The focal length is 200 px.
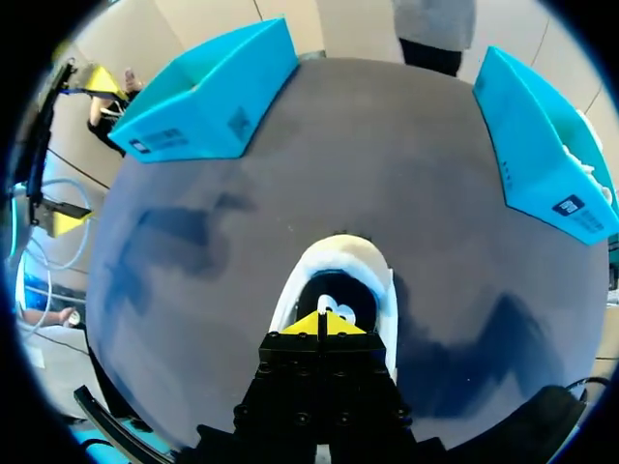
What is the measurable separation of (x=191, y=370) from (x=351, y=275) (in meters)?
0.291

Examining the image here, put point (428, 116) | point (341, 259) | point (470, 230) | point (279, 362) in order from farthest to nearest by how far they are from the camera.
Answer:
point (428, 116)
point (470, 230)
point (341, 259)
point (279, 362)

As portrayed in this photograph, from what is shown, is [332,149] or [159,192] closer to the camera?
[332,149]

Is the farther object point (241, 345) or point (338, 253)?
point (241, 345)

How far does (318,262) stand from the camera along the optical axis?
12.0 centimetres

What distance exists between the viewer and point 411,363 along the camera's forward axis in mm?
180

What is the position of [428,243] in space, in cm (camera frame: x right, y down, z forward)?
(12.1, 0.6, 21.2)

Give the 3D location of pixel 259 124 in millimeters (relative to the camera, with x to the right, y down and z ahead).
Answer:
(-108, -193, 296)

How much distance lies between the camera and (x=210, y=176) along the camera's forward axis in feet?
0.924

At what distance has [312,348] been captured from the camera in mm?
76

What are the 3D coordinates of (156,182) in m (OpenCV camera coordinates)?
(-0.351, -0.117, 0.310)

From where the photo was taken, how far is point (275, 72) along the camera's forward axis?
279 millimetres

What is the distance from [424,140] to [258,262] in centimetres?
28.2

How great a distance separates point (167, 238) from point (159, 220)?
0.052 m

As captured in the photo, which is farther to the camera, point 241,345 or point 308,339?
point 241,345

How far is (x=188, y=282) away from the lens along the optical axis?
24.0cm

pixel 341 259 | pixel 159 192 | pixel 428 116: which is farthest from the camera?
pixel 159 192

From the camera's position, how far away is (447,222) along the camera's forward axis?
21.4cm

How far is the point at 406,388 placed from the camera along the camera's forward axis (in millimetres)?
172

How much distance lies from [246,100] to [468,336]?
44.1 cm

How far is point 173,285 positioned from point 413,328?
331 mm

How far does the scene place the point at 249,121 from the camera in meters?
0.267

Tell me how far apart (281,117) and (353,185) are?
0.180 metres
